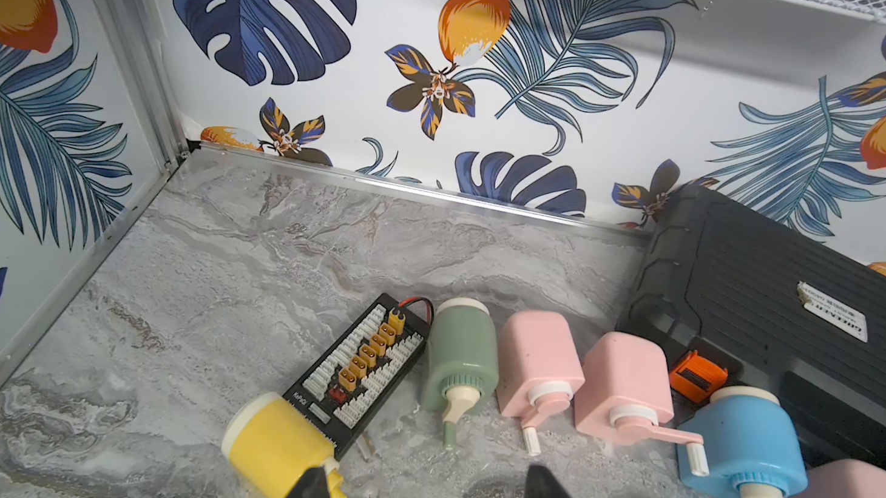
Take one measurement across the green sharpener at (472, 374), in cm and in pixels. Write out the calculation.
Physical size ≈ 5.5 cm
Opposite edges: (427, 370), (498, 377)
Size in pixels = √((498 - 427)² + (377 - 370)²) = 71 px
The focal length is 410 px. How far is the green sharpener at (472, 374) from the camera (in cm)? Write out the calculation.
Distance from the camera = focal length × physical size / size in pixels = 410 × 5.5 / 71 = 31.8 cm
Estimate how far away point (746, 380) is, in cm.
36.1
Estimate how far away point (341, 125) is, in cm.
55.1
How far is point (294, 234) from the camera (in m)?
0.477
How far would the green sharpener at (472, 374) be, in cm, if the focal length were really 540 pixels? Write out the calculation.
Distance from the camera = focal length × physical size / size in pixels = 540 × 5.5 / 71 = 41.8 cm
